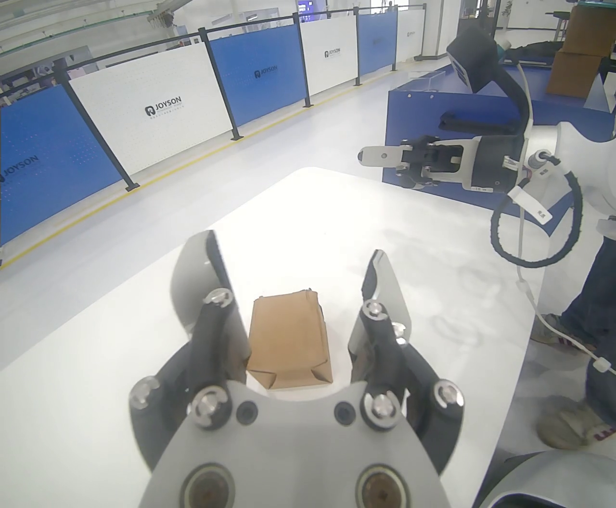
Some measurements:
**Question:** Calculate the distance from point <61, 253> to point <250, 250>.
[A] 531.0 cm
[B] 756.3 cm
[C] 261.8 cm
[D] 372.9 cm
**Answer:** C

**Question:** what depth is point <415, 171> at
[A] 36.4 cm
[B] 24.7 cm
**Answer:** B

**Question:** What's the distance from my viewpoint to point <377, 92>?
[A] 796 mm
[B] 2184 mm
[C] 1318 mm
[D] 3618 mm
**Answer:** D

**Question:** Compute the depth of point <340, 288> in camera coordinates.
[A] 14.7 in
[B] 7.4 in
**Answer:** A

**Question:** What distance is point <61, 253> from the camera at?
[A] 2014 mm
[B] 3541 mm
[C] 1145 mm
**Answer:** A

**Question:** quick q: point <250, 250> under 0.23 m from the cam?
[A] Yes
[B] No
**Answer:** B

